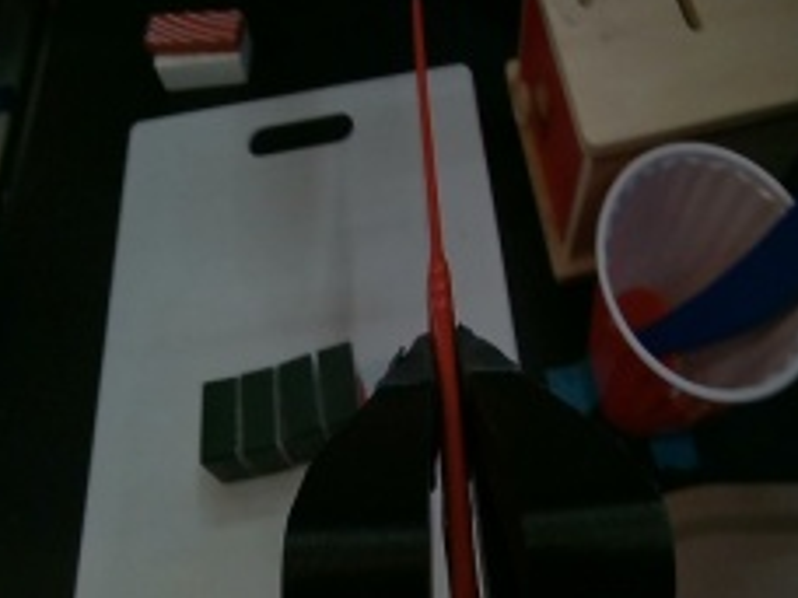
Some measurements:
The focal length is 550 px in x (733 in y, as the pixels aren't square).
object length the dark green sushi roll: 3.7 inches
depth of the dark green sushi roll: 12.7 inches
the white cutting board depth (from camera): 16.0 inches
